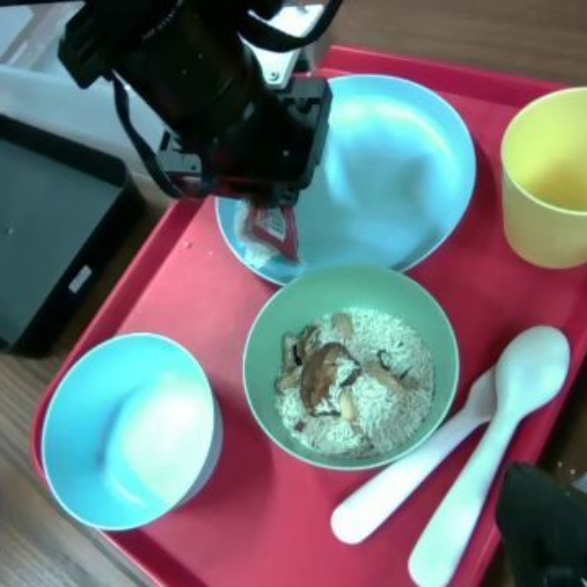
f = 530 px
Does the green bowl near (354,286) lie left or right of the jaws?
right
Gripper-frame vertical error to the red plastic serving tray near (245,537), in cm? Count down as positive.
19.6
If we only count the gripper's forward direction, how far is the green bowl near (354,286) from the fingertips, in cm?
23.0
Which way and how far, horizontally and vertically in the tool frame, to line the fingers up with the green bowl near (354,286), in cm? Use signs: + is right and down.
6.6, 6.2
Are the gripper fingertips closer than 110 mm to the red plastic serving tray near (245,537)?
No.
